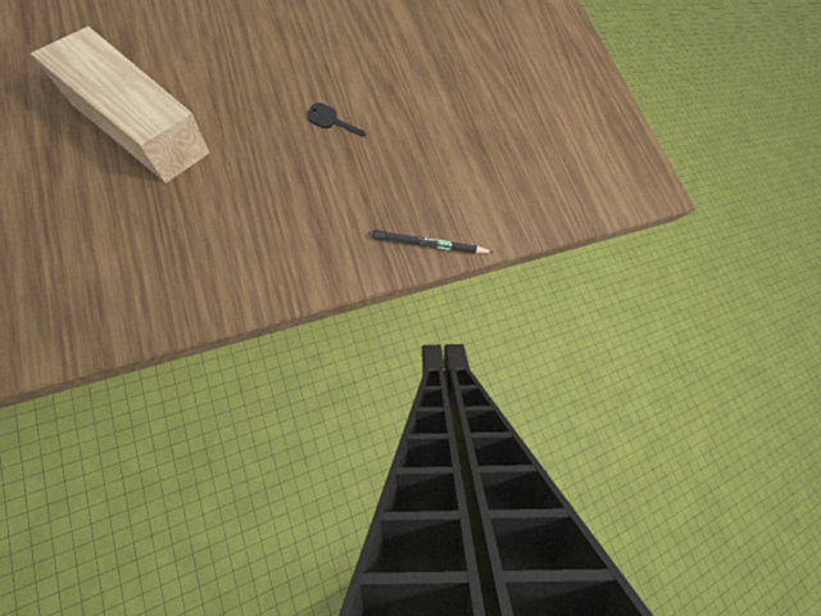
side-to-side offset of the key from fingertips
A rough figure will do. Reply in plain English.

For the key: 0.09 m left.

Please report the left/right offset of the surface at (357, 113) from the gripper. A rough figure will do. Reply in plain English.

0.07 m left, approximately.

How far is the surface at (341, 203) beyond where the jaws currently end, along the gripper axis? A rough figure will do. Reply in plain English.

Close to 0.21 m.

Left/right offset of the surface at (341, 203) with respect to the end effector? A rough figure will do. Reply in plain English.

Something like 0.08 m left.

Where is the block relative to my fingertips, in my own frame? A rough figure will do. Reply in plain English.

About 0.22 m left, 0.11 m up and 0.17 m forward.

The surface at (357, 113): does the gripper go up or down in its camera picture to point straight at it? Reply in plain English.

Move up in the image.

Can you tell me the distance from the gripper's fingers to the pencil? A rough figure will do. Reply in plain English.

Close to 0.19 m.

